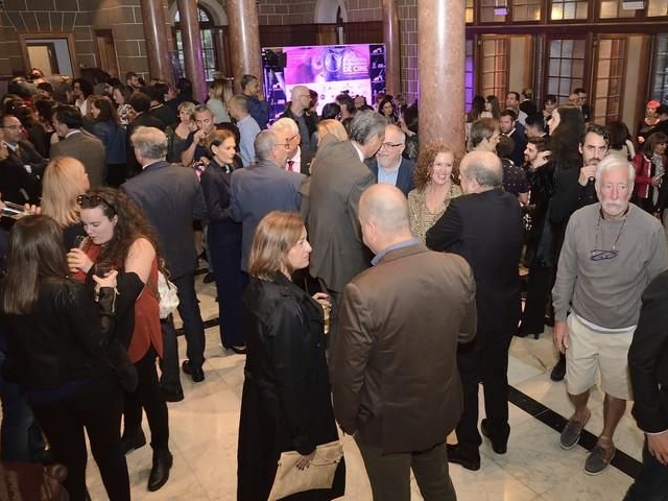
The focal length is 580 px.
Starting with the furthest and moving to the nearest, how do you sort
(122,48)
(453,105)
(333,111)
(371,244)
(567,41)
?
(122,48), (567,41), (333,111), (453,105), (371,244)

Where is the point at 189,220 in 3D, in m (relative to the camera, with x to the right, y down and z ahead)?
(-0.92, -0.19, 3.68)

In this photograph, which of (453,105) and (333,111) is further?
(333,111)

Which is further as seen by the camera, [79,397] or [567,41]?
[567,41]

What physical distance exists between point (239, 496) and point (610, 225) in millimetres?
2033

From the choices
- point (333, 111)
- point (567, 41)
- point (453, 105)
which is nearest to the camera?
point (453, 105)

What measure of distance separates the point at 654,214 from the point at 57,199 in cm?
560

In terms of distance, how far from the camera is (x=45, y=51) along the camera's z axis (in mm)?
14779

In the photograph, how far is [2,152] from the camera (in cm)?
440

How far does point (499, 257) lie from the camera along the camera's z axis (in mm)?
2708

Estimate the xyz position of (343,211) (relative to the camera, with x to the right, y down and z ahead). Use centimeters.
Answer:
(6, -23, 337)

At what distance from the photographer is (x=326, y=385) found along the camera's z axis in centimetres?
224

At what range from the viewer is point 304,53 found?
35.5 ft

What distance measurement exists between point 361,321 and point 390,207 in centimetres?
41

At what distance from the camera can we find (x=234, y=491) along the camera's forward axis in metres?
2.99

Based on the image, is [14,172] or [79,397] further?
[14,172]

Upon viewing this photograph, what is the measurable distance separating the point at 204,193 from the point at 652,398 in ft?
9.42

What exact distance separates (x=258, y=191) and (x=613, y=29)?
7.09 metres

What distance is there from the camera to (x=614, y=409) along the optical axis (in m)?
2.92

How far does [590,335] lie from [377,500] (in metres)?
1.32

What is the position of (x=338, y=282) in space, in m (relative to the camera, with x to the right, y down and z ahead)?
(0.03, 0.19, 3.50)

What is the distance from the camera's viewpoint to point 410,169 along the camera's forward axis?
4.17 meters

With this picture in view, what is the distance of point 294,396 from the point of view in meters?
2.12
